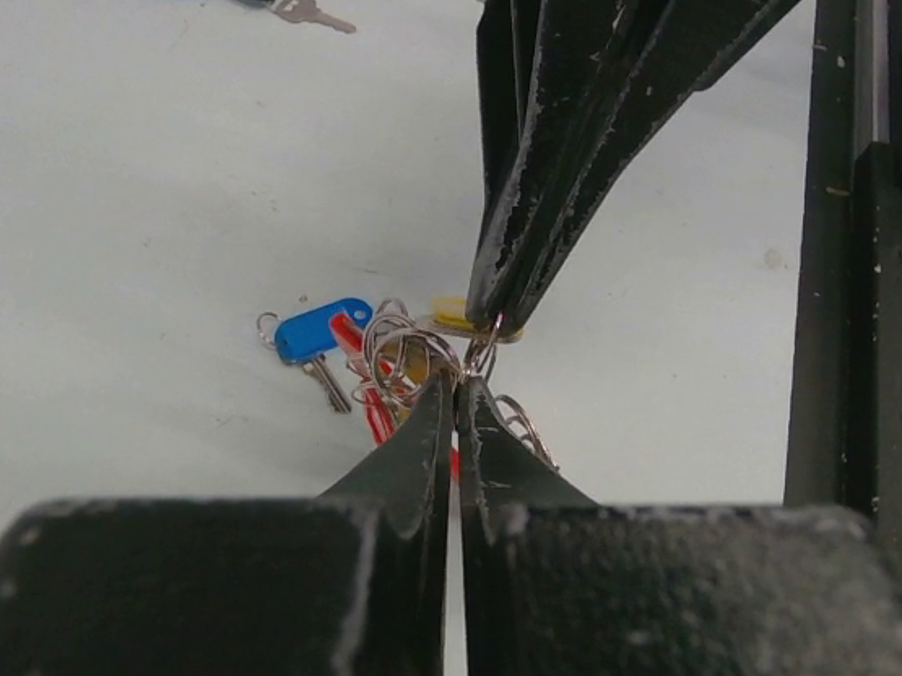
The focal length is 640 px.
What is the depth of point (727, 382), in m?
0.318
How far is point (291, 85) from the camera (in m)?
0.379
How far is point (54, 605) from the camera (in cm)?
3.1
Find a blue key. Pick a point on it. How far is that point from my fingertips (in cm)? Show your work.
Where the fingertips would meet: pixel (454, 390), depth ≈ 14.9 cm
Blue key: pixel (303, 335), depth ≈ 30.0 cm
Forward = object depth - fingertip depth = 30.0 - 14.9 = 15.1 cm
Right of the fingertips ≈ -7.4 cm
Down from the fingertips ≈ -0.8 cm
Distance = √(forward² + right² + down²) = √(15.1² + (-7.4)² + (-0.8)²) = 16.8 cm
